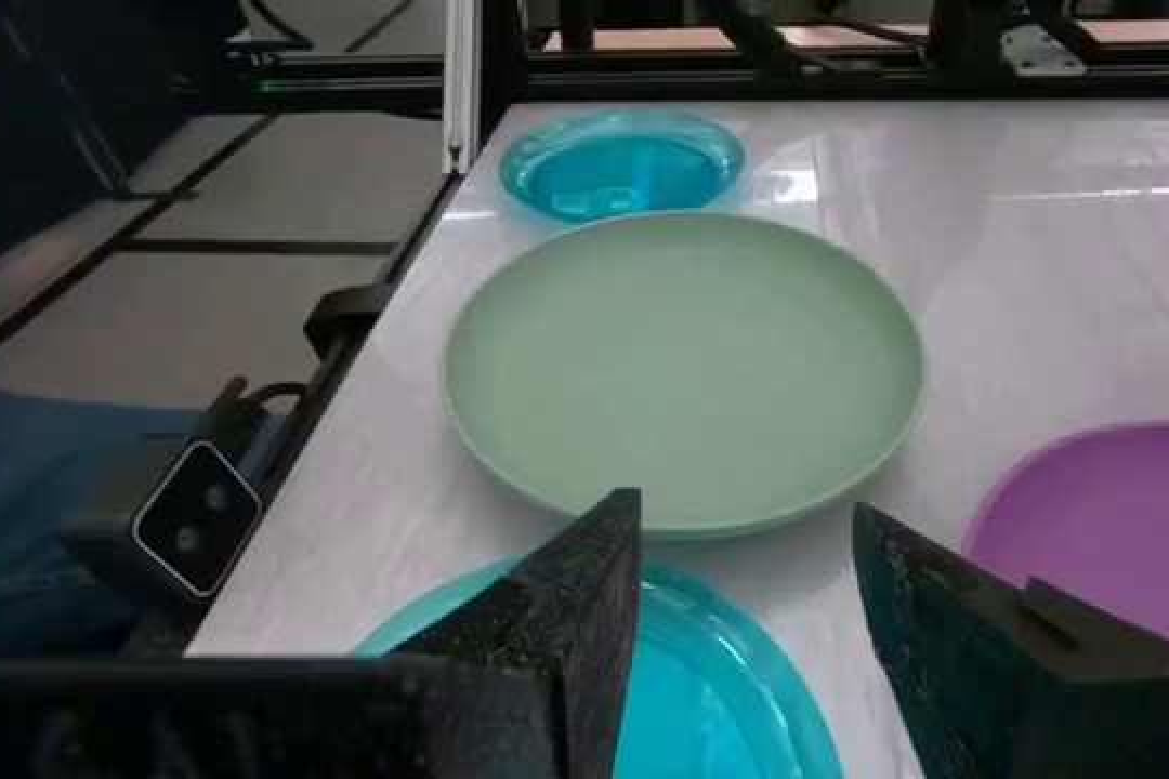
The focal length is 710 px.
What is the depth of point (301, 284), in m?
1.86
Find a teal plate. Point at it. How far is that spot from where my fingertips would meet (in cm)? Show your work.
Where the fingertips would meet: pixel (741, 513), depth ~ 10.9 cm
Teal plate: pixel (682, 355), depth ~ 32.3 cm
Forward = object depth - fingertip depth = 32.3 - 10.9 = 21.4 cm
Right of the fingertips ~ -0.6 cm
Down from the fingertips ~ -3.6 cm
Distance = sqrt(forward**2 + right**2 + down**2) = sqrt(21.4**2 + (-0.6)**2 + (-3.6)**2) = 21.7 cm
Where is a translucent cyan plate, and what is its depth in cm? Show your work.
Location: (611, 163)
Edge pixels: (503, 179), (741, 147)
Apparent span = sqrt((741 - 503)**2 + (179 - 147)**2) = 240 px
Physical span ~ 15.0 cm
Depth = focal length * physical span / apparent span = 710 * 15.0 / 240 = 44.4 cm
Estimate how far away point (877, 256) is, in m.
0.38
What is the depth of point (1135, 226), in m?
0.39
